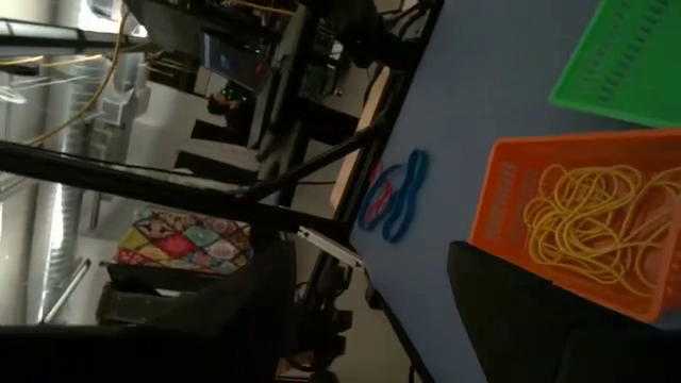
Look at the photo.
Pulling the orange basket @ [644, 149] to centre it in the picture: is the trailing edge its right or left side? right
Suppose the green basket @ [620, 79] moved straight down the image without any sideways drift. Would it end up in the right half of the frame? yes
